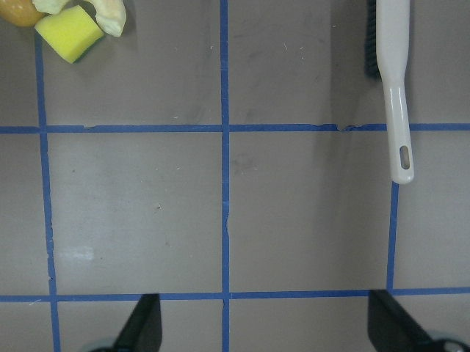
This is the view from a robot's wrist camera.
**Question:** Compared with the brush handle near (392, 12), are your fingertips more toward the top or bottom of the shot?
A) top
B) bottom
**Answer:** B

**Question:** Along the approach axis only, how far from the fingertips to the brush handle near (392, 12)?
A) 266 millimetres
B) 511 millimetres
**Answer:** A

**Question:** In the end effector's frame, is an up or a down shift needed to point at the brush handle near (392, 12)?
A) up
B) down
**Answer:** A

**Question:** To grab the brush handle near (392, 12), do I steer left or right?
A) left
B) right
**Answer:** B

